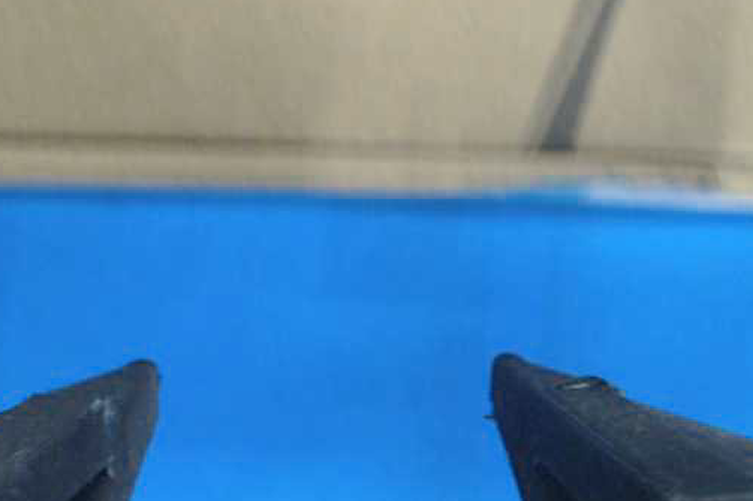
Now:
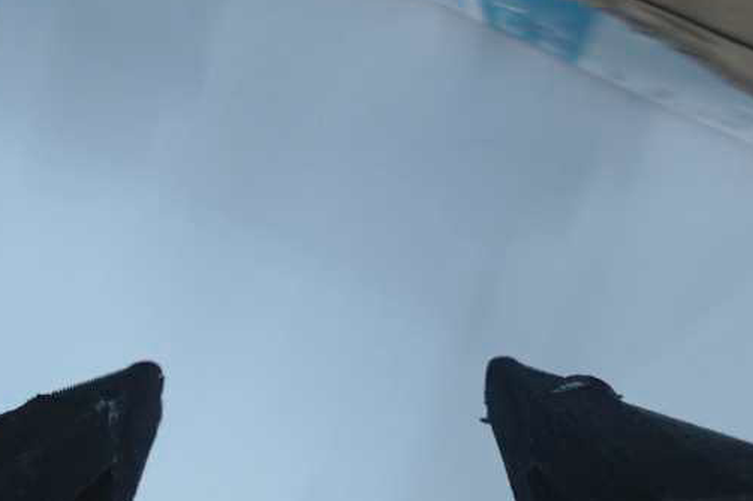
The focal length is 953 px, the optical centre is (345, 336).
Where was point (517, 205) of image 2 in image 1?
out of view
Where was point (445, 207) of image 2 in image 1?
out of view
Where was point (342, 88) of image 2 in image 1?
out of view
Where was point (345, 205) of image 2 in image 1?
out of view
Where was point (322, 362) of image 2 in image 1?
out of view
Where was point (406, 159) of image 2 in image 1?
out of view
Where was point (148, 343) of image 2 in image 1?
out of view
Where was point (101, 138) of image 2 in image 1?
out of view
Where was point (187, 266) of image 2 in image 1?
out of view
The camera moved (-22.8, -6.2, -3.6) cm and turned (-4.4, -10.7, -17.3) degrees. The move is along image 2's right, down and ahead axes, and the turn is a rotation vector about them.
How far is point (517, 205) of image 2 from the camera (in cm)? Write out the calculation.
Same point in image 1: out of view, so can't triangulate
Depth by eye ≈ 21.2 cm
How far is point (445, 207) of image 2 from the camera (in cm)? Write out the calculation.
Same point in image 1: out of view, so can't triangulate
Depth by eye ≈ 21.5 cm
